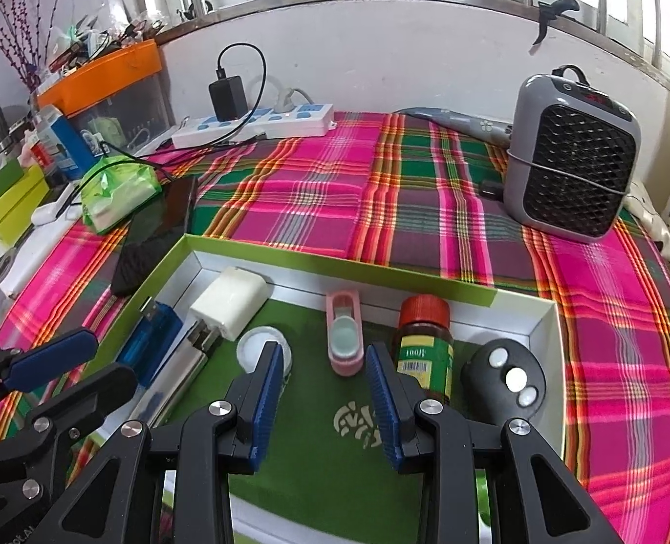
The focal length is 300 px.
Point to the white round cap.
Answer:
[257,345]

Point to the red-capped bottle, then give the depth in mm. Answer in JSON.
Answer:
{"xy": [424, 345], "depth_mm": 127}

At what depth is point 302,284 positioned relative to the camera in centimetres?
18.5

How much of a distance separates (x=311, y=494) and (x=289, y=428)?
3.6 centimetres

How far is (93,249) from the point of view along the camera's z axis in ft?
0.839

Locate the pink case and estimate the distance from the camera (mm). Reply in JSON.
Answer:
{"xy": [345, 338], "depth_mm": 144}

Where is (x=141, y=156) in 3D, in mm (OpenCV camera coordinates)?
(-345, -209, 430)

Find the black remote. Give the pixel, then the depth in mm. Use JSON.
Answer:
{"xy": [505, 381], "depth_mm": 121}

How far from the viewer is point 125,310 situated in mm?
150

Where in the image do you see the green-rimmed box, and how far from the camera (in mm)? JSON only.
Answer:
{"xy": [332, 264], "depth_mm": 167}

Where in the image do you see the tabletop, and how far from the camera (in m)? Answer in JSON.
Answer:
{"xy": [314, 201], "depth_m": 0.262}

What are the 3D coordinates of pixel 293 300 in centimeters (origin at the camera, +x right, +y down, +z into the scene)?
(-2.6, 1.8, 18.8)

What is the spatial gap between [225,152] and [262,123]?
65mm

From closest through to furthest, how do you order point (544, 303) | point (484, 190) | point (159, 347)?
point (544, 303), point (159, 347), point (484, 190)

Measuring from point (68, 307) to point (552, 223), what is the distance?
1.434 ft

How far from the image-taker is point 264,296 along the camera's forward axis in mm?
182

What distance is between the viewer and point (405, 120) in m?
0.394

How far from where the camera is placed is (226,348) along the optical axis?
0.549 feet

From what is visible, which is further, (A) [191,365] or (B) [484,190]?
(B) [484,190]

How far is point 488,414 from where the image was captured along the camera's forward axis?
12.2 cm

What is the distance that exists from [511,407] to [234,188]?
11.65 inches

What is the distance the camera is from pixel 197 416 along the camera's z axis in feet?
0.231

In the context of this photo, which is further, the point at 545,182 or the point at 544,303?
the point at 545,182
